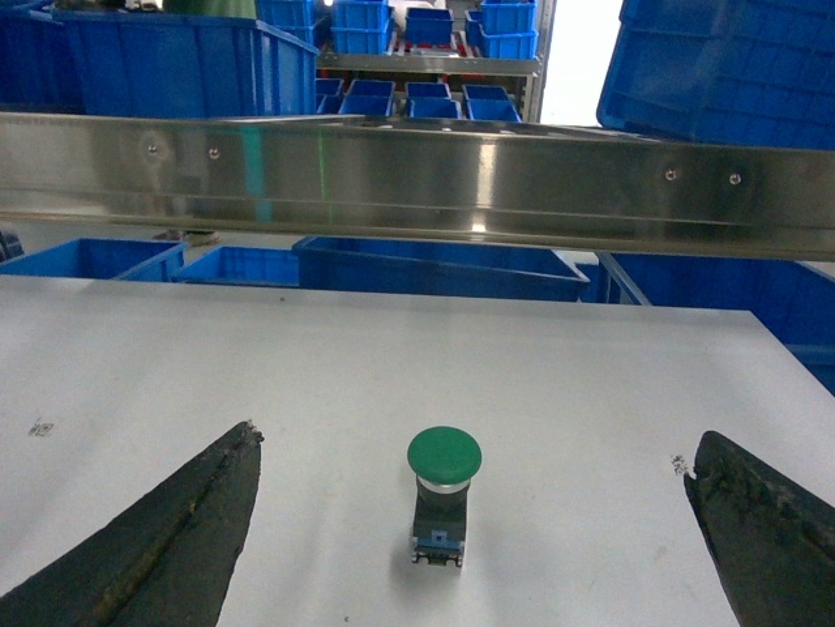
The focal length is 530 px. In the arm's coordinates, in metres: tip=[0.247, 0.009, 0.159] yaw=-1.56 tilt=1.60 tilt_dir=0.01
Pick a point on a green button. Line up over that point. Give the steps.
Green button: pixel (441, 510)
Where the gripper would land: below the image
Offset right in the image: about 0.004 m
Offset up in the image: about 0.113 m
Image right, in the arm's axes = (cos(yaw), sin(yaw)) = (cos(-1.56), sin(-1.56)) = (0.011, -1.000)
Image up, in the arm's axes = (-sin(yaw), cos(yaw)) = (1.000, 0.011)
Move = offset right * image right + offset up * image up = 0.004 * (0.011, -1.000) + 0.113 * (1.000, 0.011) = (0.113, -0.003) m
Target = tip + move = (0.247, 0.009) + (0.113, -0.003) = (0.360, 0.006) m
Length of the move = sqrt(0.113^2 + (-0.003)^2) = 0.113 m
Lined up before moving (within 0.02 m)? 0.113 >= 0.02, so no
